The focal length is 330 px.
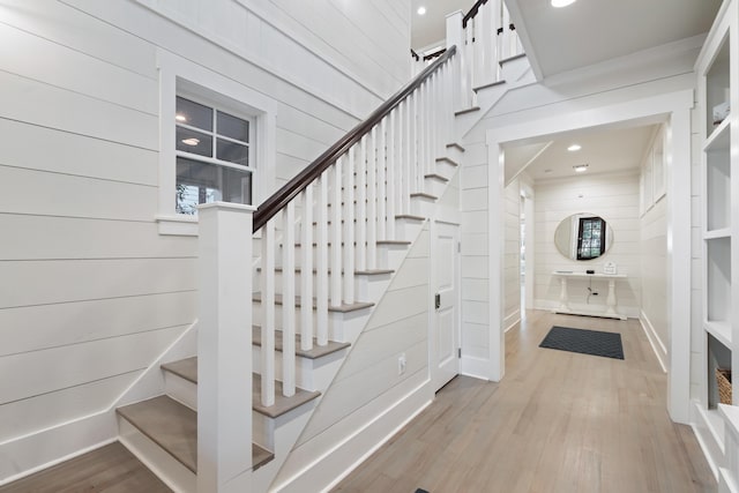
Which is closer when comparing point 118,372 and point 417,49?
point 118,372

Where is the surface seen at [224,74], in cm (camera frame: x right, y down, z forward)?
(-100, -119, 229)

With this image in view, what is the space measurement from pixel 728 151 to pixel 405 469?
273cm

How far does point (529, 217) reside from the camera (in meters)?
6.86

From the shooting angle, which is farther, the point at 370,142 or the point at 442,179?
the point at 442,179

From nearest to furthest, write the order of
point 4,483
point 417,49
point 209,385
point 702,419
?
point 209,385 → point 4,483 → point 702,419 → point 417,49

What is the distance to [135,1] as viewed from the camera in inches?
74.0

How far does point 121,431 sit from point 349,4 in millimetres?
3997

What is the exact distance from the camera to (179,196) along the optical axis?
217 centimetres

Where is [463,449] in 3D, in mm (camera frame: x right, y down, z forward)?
(565, 1221, 1994)

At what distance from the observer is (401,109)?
7.78ft

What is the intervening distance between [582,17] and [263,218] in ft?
7.53

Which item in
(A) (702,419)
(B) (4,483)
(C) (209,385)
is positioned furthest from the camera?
(A) (702,419)

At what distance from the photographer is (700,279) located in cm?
218

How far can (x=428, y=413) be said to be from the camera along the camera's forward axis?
2.44m

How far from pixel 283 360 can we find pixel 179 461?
1.89 feet

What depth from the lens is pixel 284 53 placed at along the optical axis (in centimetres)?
272

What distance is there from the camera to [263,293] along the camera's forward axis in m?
1.37

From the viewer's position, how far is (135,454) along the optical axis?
1.70 metres

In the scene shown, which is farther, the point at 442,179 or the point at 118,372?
the point at 442,179

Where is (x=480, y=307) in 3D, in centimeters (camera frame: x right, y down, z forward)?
(105, 57, 311)

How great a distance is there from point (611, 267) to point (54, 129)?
295 inches

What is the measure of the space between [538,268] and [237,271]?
22.4 ft
